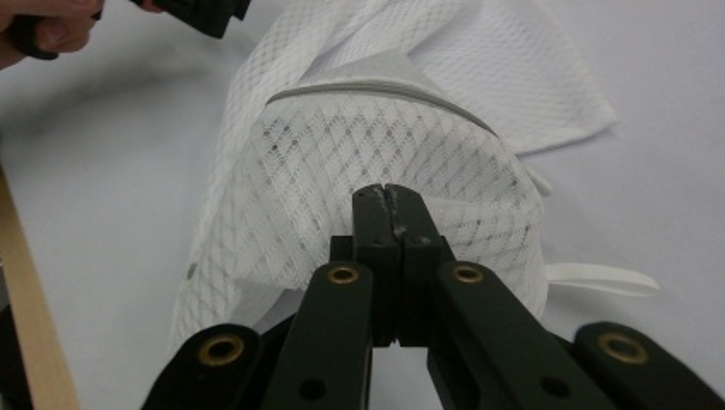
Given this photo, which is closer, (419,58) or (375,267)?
(375,267)

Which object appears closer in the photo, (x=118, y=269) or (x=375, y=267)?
(x=375, y=267)

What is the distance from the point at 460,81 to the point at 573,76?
0.214 feet

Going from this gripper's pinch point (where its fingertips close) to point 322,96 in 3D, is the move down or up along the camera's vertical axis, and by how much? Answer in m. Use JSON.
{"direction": "up", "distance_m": 0.046}

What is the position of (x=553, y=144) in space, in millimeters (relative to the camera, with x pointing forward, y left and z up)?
(203, -105, 33)

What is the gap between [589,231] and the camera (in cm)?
17.8

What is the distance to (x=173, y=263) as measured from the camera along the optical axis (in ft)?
0.705

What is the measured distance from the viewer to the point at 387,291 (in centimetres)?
8.0

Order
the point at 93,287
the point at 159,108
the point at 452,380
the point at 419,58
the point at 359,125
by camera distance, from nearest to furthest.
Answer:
the point at 452,380
the point at 359,125
the point at 93,287
the point at 419,58
the point at 159,108

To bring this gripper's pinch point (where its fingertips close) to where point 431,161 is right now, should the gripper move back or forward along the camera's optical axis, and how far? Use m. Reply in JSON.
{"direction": "forward", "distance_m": 0.026}

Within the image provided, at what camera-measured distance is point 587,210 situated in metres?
0.183

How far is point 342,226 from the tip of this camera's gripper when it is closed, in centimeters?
2.6

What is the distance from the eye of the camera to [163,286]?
0.684 ft

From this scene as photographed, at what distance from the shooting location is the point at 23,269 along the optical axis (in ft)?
0.777

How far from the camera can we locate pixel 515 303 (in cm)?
6.4

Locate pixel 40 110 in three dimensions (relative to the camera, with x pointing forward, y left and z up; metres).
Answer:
(0.323, 0.281, 0.083)

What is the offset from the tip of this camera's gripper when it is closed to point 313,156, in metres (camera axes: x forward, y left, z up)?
(0.023, 0.026, 0.024)

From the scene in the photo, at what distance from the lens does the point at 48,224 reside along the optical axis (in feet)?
0.822

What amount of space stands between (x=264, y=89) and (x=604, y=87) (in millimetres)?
205

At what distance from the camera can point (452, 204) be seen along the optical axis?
13.3 cm

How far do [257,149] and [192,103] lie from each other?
0.181 m

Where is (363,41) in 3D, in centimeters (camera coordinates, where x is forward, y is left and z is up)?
(25.1, -0.1, 11.0)

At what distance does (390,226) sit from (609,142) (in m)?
0.173

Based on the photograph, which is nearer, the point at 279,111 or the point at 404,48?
the point at 279,111

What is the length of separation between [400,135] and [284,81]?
132mm

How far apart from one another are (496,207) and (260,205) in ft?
0.284

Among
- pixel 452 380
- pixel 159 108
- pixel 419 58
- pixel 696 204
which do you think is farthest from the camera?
pixel 159 108
